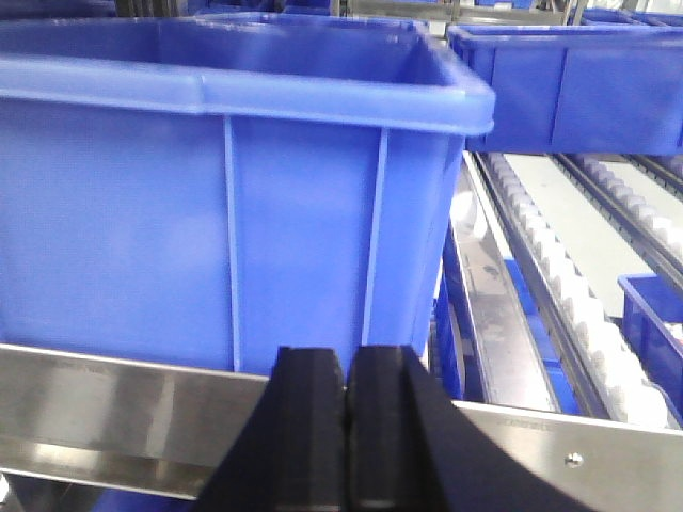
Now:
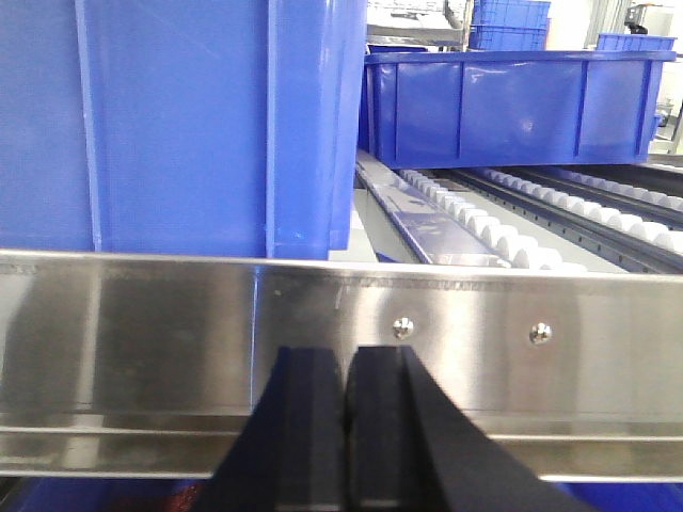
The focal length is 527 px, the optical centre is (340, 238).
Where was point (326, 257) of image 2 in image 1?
hidden
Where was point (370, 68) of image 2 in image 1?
[467, 52]
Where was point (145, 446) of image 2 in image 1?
hidden
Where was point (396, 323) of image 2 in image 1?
hidden
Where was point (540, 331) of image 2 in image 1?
[573, 458]
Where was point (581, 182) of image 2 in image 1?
[678, 182]
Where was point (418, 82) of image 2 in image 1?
[516, 66]
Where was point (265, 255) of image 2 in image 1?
hidden
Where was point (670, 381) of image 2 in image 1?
out of view
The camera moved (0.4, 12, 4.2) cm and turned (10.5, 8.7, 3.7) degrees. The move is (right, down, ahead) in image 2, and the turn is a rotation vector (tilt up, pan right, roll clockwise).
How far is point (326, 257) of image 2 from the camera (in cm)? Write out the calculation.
In image 1: hidden, so can't triangulate
Depth ≈ 24.9 cm
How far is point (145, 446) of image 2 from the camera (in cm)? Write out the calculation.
In image 1: hidden, so can't triangulate
Depth ≈ 23.3 cm
